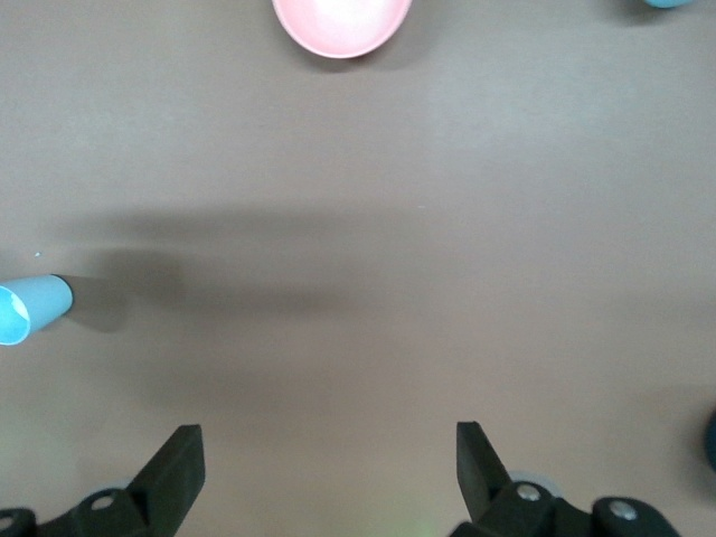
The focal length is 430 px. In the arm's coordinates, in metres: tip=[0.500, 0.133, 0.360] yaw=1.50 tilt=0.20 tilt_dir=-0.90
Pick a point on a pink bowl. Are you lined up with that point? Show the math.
Pink bowl: pixel (337, 28)
Where the gripper would land: (394, 244)
Gap right in the image: about -0.060 m
Gap up in the image: about 0.229 m
Image right, in the arm's axes = (cos(yaw), sin(yaw)) = (cos(1.50), sin(1.50)) = (0.071, 0.997)
Image up, in the arm's axes = (-sin(yaw), cos(yaw)) = (-0.997, 0.071)
Move = gap right * image right + gap up * image up = -0.060 * (0.071, 0.997) + 0.229 * (-0.997, 0.071) = (-0.233, -0.044) m
Goal = tip + move = (0.500, 0.133) + (-0.233, -0.044) = (0.267, 0.089) m
Length of the move = sqrt((-0.233)^2 + (-0.044)^2) = 0.237 m
Lined up (within 0.02 m)? 0.237 >= 0.02, so no
